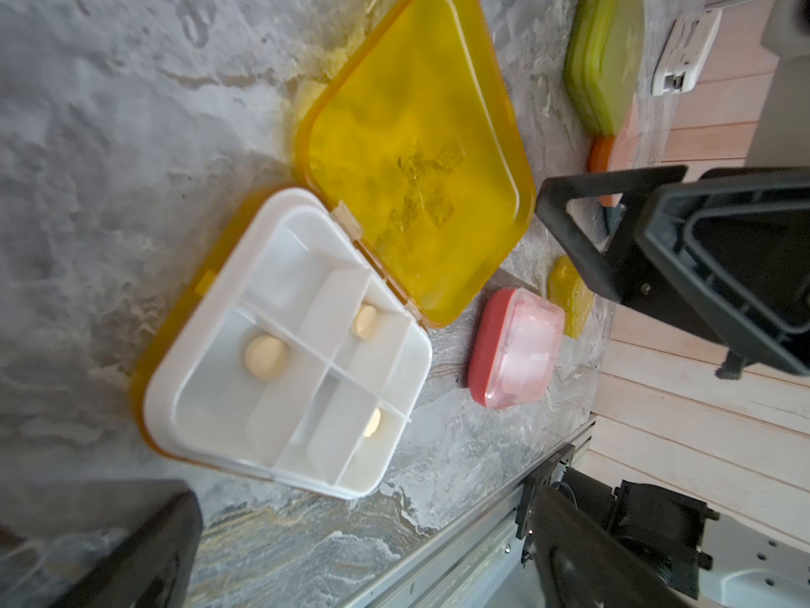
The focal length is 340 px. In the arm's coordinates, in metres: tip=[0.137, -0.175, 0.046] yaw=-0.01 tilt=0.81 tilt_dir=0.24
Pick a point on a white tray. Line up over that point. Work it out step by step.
White tray: pixel (293, 283)
Spot straight below the gripper: (329, 474)
Gap right in the image ≈ 0.000 m
Gap up in the image ≈ 0.054 m
Image right, in the arm's axes = (cos(yaw), sin(yaw)) = (cos(-0.01), sin(-0.01)) = (1.000, -0.010)
Image up, in the arm's axes = (-sin(yaw), cos(yaw)) = (0.010, 1.000)
Move = gap right × image right + gap up × image up = 0.000 × (1.000, -0.010) + 0.054 × (0.010, 1.000) = (0.001, 0.054) m
Goal = tip + move = (0.137, -0.175) + (0.001, 0.054) = (0.138, -0.121) m
Distance to move = √(0.001² + 0.054²) = 0.054 m
Lined up already (within 0.02 m)? 0.054 ≥ 0.02, so no
